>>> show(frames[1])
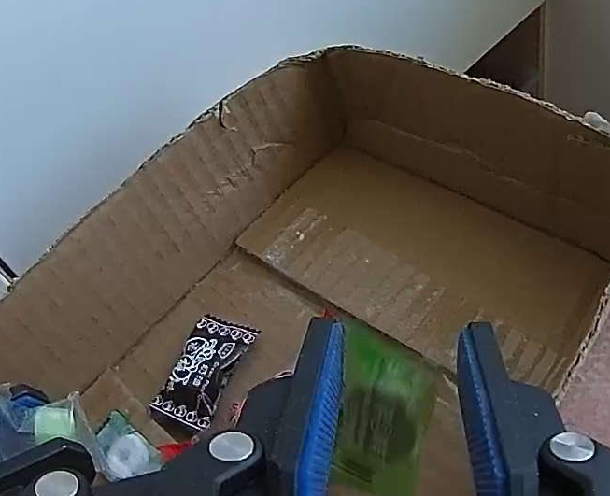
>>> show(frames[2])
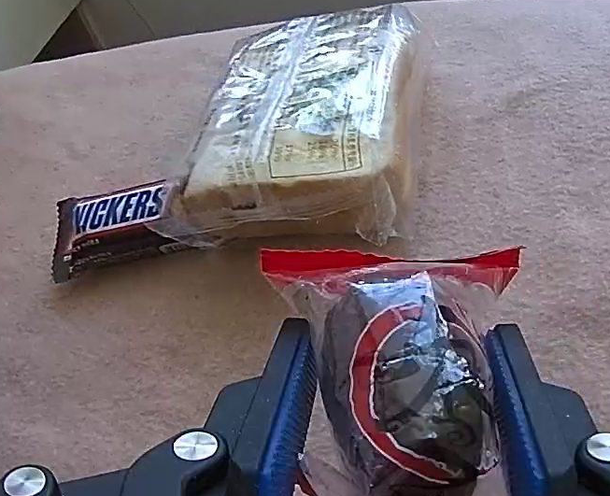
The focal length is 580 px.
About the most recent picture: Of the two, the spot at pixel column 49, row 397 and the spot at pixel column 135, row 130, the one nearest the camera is the spot at pixel column 49, row 397.
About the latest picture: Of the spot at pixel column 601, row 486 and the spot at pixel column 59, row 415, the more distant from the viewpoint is the spot at pixel column 59, row 415.
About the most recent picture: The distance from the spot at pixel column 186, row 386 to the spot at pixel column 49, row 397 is 0.06 metres.
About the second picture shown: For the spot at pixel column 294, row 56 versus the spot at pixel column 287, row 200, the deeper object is the spot at pixel column 294, row 56.
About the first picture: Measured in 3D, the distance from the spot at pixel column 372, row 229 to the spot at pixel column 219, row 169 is 0.07 metres.
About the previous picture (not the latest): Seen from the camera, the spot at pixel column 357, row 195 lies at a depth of 0.27 metres.
